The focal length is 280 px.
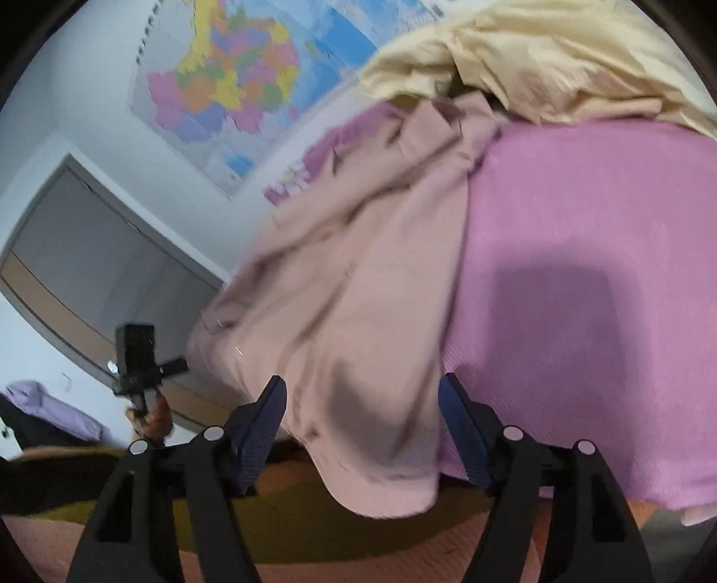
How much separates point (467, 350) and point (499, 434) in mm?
72

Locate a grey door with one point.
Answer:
[90,268]

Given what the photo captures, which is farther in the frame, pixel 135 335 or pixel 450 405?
pixel 135 335

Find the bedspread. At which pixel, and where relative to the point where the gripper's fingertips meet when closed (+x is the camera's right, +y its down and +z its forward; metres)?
[582, 268], offset (0.113, -0.057, -0.022)

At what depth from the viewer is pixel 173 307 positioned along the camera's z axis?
1.256m

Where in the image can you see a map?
[233,80]

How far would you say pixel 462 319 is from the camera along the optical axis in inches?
5.85

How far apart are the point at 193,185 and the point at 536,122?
108.3cm

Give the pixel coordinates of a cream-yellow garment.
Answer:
(537, 58)

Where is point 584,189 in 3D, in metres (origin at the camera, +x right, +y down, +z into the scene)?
(0.149, -0.079, 0.126)

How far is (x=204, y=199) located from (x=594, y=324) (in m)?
1.170

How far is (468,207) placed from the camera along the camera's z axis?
18.7cm

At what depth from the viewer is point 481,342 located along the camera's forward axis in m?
0.133

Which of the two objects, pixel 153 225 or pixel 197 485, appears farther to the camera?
pixel 153 225

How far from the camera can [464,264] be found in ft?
0.545

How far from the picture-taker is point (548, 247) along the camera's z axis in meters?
0.128

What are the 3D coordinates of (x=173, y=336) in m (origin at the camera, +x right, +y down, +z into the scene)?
(-1.020, 0.153, 1.247)

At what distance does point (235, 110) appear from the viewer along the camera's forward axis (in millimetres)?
527

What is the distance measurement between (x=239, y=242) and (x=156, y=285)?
58.6cm

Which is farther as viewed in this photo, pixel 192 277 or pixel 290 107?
pixel 192 277

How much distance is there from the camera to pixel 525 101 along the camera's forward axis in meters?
0.171
